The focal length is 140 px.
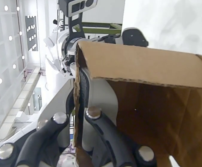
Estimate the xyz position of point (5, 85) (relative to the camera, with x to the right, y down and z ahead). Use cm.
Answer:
(-432.6, 9.1, 582.5)

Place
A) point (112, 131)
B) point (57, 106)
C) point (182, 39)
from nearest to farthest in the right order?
point (112, 131)
point (57, 106)
point (182, 39)

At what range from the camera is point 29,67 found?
6728 millimetres

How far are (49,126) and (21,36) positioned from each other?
788.2cm

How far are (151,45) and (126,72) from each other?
0.335 meters

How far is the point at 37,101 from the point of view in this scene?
6.280 m

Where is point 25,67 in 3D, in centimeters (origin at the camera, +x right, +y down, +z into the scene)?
(-385.1, -83.1, 673.1)

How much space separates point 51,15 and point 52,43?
693.8cm

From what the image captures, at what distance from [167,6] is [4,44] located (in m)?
7.199

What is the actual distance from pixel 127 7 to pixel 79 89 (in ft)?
1.619

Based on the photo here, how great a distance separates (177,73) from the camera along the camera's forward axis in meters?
0.088

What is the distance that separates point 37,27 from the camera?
20.948ft

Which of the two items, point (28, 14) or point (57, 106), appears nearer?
point (57, 106)

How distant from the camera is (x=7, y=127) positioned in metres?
5.084

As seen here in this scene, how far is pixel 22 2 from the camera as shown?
6.137 meters

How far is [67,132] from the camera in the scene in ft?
0.272

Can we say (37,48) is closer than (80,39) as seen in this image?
No

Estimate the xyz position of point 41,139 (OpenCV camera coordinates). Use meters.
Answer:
(-0.031, 0.029, 0.070)

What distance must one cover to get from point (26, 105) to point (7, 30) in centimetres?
356.1

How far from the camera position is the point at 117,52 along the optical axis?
96mm

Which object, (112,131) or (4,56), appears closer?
(112,131)

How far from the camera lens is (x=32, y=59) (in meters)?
6.636

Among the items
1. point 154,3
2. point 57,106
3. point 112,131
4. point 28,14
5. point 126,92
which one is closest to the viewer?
point 112,131
